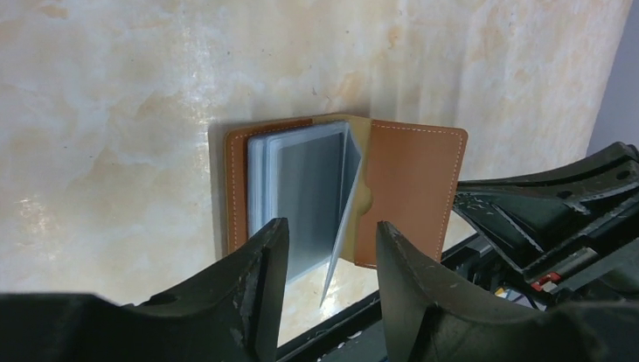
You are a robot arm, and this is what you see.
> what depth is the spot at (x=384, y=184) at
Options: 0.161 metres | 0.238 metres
0.238 metres
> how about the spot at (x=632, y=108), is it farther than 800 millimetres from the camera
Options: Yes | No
No
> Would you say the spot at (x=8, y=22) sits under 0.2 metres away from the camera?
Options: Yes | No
Yes
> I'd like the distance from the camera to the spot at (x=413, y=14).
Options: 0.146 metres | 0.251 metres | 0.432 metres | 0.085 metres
0.251 metres
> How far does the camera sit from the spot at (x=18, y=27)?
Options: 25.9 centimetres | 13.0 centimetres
13.0 centimetres
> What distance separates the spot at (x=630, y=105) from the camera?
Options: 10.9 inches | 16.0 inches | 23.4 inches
23.4 inches
